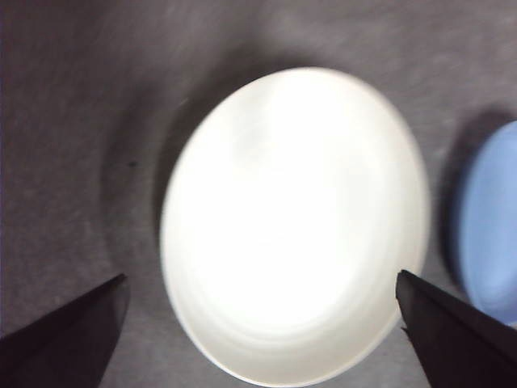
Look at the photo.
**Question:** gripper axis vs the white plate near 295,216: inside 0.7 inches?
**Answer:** Nope

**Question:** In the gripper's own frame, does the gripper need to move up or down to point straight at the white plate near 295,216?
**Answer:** Down

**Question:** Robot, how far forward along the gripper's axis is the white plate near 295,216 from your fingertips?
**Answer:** 129 millimetres

